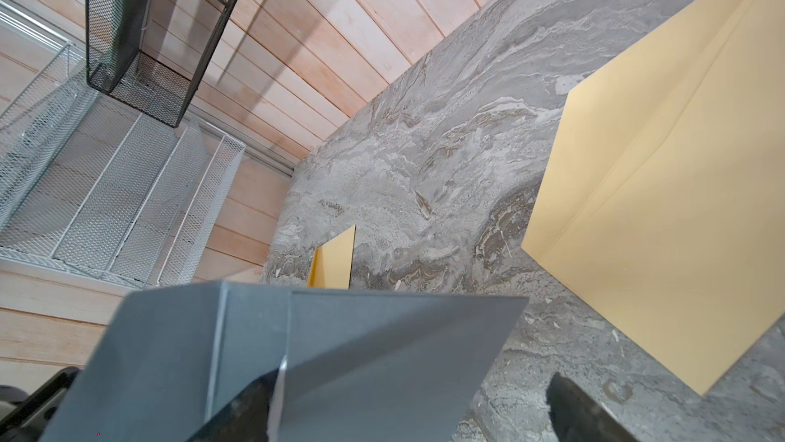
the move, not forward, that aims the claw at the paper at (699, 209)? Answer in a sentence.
You'd go 17.1 cm to the right and 1.4 cm up.
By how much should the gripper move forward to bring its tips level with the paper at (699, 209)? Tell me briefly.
10.5 cm in the pointing direction.
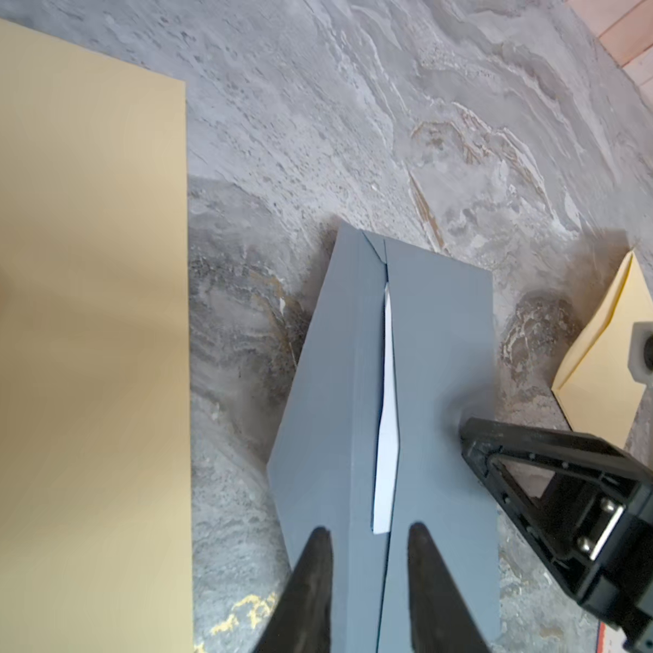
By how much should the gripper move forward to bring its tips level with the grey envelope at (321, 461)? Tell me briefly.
6.6 cm in the pointing direction.
